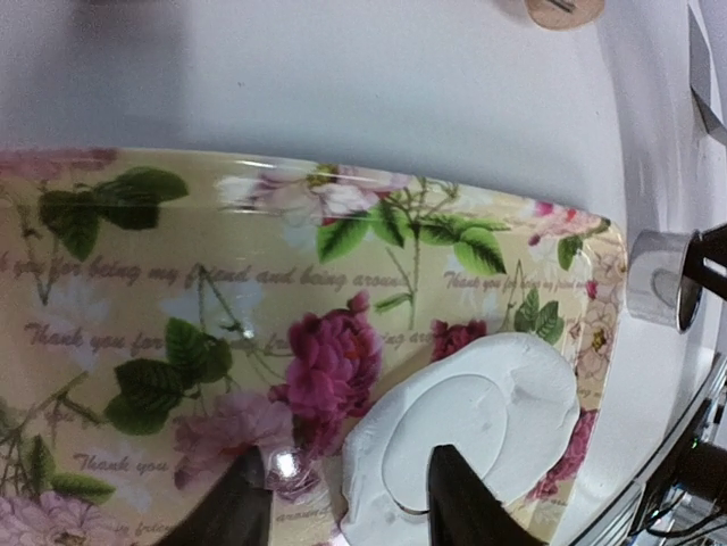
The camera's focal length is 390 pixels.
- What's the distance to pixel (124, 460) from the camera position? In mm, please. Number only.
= 80
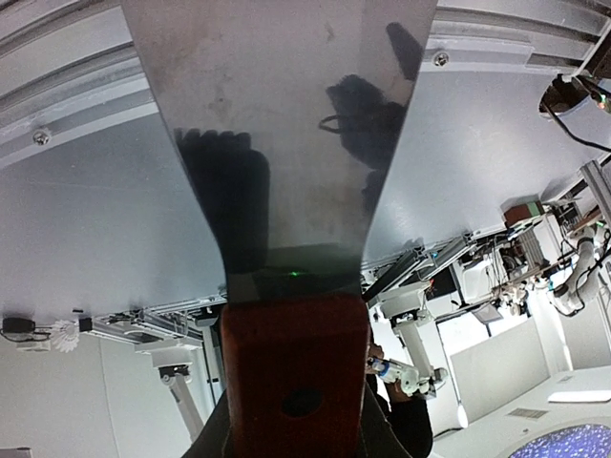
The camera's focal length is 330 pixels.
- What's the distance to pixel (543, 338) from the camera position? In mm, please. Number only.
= 4144
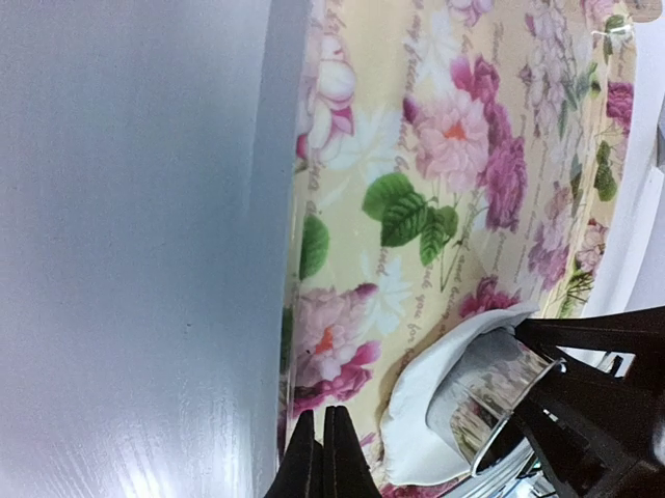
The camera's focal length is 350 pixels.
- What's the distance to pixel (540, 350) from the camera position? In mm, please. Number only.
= 135
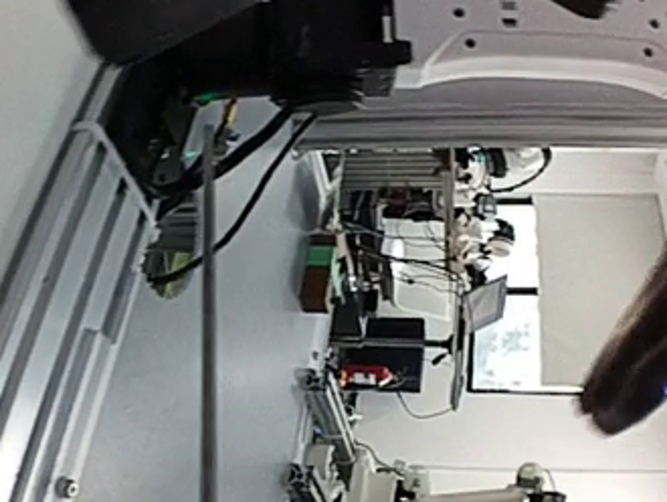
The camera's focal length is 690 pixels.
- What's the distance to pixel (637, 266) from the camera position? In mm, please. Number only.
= 5354
